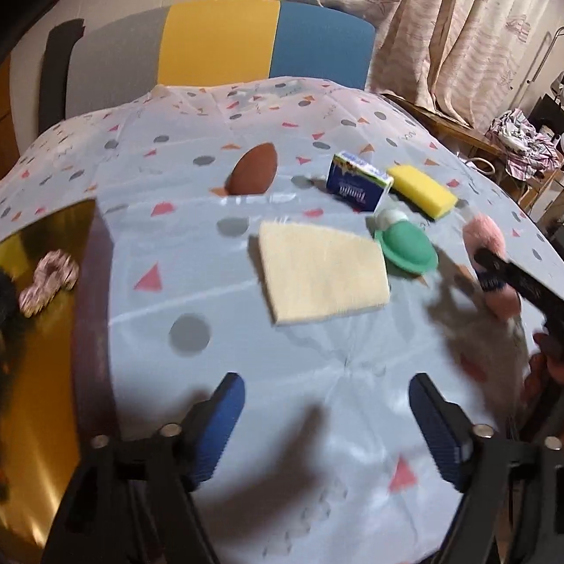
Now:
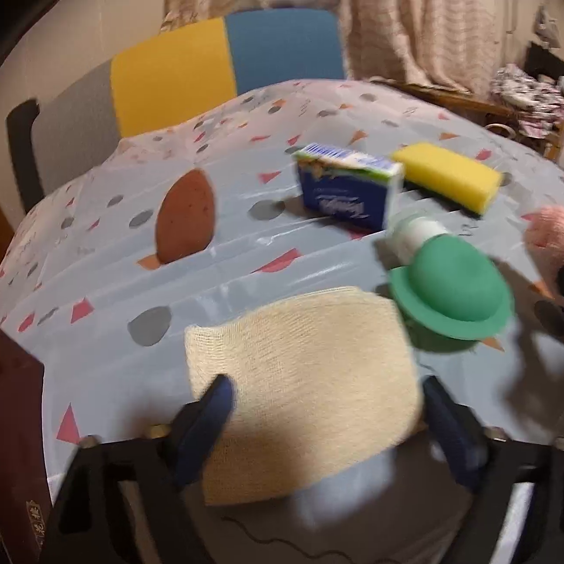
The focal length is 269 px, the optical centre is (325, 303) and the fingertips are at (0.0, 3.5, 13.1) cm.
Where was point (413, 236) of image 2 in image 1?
[390, 218]
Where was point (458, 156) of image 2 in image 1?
[432, 180]
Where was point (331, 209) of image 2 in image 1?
[345, 193]
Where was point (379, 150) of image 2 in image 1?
[380, 163]
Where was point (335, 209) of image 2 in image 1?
[347, 193]
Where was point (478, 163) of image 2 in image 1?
[445, 189]
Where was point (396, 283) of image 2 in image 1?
[376, 236]
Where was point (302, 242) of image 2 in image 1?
[325, 206]
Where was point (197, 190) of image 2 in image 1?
[271, 157]
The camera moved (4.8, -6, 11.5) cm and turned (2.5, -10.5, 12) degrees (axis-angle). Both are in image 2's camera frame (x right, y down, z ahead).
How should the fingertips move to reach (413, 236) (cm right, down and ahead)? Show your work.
Match in image 1: (390, 218)
Lens distortion: too large to triangulate
Estimated depth ≈ 14.3 cm
Right of the camera ≈ 5.0 cm
Down from the camera ≈ -3.8 cm
Offset = (right, down, depth) − fingertips = (5.0, -3.8, 14.3) − (0.0, 3.5, 13.1) = (5.0, -7.3, 1.2) cm
Between the fingers? no
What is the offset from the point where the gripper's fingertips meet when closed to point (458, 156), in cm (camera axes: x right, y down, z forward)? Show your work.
Match in image 1: (432, 180)
Lens distortion: too large to triangulate
Estimated depth ≈ 22.3 cm
Right of the camera ≈ 13.8 cm
Down from the camera ≈ -15.2 cm
Offset = (right, down, depth) − fingertips = (13.8, -15.2, 22.3) − (0.0, 3.5, 13.1) = (13.8, -18.7, 9.2) cm
Between the fingers? no
